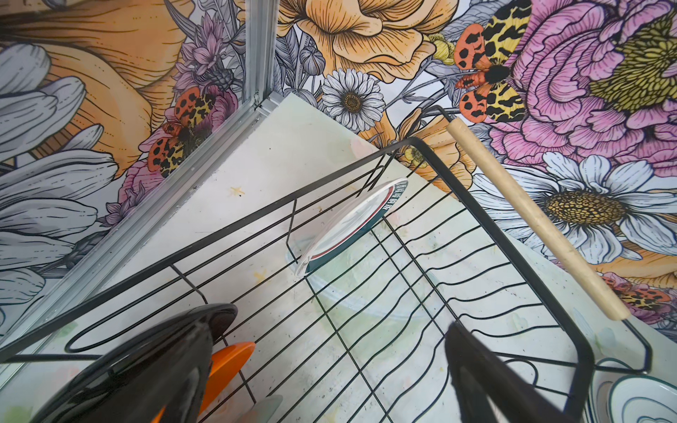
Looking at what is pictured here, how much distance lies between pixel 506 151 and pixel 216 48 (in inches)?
19.56

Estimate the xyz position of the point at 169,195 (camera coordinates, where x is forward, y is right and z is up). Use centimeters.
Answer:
(39.3, -26.5, 1.3)

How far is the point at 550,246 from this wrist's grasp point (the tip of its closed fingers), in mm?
283

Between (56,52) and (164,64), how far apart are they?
11.0cm

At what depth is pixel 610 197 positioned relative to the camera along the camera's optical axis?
15.32 inches

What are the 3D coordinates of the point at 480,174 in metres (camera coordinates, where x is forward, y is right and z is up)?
(0.461, 0.292, 0.054)

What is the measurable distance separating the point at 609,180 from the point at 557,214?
0.10 metres

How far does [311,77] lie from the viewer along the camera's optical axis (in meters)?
0.47

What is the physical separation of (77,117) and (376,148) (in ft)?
1.47

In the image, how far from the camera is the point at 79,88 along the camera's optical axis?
0.22 m

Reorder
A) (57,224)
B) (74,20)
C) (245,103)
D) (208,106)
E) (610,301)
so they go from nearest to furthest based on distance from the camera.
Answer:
1. (74,20)
2. (610,301)
3. (57,224)
4. (208,106)
5. (245,103)

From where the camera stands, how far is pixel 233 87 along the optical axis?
454mm

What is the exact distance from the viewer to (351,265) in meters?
0.38

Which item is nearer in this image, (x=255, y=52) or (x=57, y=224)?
(x=57, y=224)

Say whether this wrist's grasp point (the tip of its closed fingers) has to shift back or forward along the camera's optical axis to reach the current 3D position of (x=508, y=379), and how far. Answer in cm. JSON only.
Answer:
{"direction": "back", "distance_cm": 2.6}

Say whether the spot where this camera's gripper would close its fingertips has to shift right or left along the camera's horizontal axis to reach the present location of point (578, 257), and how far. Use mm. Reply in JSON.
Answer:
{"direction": "right", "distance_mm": 254}

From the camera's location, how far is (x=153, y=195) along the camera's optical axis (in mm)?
387

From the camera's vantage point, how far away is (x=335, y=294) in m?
0.35

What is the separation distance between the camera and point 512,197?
26.3 centimetres

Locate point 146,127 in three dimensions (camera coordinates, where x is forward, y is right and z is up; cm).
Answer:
(31.6, -24.3, 9.5)

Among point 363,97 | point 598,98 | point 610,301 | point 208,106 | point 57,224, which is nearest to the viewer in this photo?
point 610,301

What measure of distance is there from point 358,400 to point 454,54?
0.46 metres

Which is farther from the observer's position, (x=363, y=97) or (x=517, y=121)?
(x=363, y=97)

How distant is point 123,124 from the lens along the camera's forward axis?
0.28 metres

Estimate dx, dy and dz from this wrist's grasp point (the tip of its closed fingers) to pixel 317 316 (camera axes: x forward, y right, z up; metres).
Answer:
(0.242, -0.017, -0.098)

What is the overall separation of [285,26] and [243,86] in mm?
137

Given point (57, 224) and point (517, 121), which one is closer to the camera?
point (57, 224)
